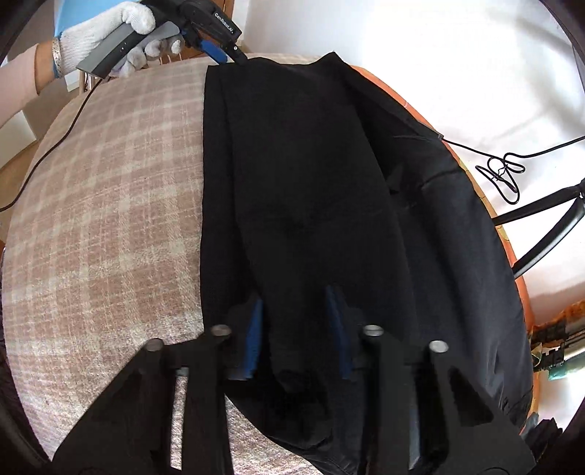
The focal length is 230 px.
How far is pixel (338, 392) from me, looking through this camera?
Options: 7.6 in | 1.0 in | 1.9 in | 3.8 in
3.8 in

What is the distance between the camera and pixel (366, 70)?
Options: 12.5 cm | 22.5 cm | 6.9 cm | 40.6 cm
40.6 cm

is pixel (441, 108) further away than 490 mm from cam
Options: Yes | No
No

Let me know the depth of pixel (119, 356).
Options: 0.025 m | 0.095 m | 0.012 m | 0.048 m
0.095 m

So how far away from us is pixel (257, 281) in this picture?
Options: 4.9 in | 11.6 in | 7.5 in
4.9 in

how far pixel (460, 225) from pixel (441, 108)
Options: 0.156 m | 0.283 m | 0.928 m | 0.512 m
0.283 m

